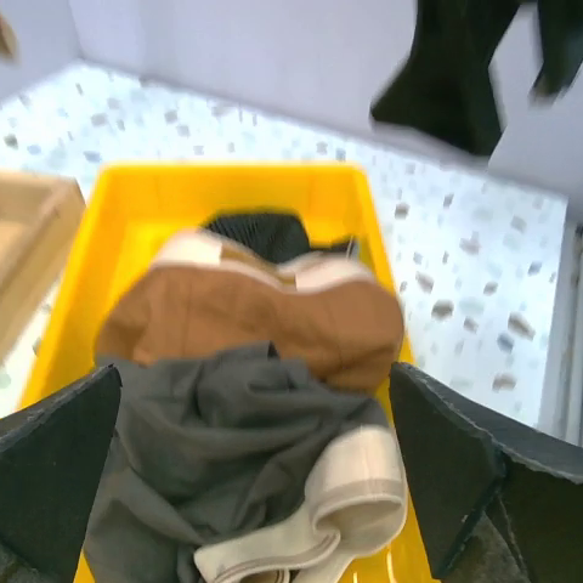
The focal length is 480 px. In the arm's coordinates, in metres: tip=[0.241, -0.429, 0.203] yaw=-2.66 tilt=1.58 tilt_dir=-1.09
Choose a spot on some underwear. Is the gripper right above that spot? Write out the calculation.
Underwear: pixel (250, 322)
Spot straight below the gripper: (263, 510)
Error right in the picture ≈ -0.009 m
Error up in the picture ≈ 0.094 m
Picture right, in the arm's axes = (cos(yaw), sin(yaw)) = (cos(-2.66), sin(-2.66)) = (-0.886, -0.463)
Picture up, in the arm's axes = (-sin(yaw), cos(yaw)) = (0.463, -0.886)
Move = error right · picture right + error up · picture up = -0.009 · (-0.886, -0.463) + 0.094 · (0.463, -0.886) = (0.051, -0.079) m
New position = tip + move = (0.241, -0.429) + (0.051, -0.079) = (0.292, -0.508) m
Length of the move = √(0.051² + (-0.079)²) = 0.094 m
Lined up (within 0.02 m)? 0.094 ≥ 0.02, so no
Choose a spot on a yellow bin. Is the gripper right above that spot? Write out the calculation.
Yellow bin: pixel (226, 188)
Spot straight below the gripper: (263, 510)
Error right in the picture ≈ -0.043 m
Error up in the picture ≈ 0.300 m
Picture right, in the arm's axes = (cos(yaw), sin(yaw)) = (cos(-2.66), sin(-2.66)) = (-0.886, -0.463)
Picture up, in the arm's axes = (-sin(yaw), cos(yaw)) = (0.463, -0.886)
Move = error right · picture right + error up · picture up = -0.043 · (-0.886, -0.463) + 0.300 · (0.463, -0.886) = (0.177, -0.246) m
New position = tip + move = (0.241, -0.429) + (0.177, -0.246) = (0.418, -0.675) m
Length of the move = √(0.177² + (-0.246)²) = 0.303 m
Lined up (within 0.02 m)? 0.303 ≥ 0.02, so no
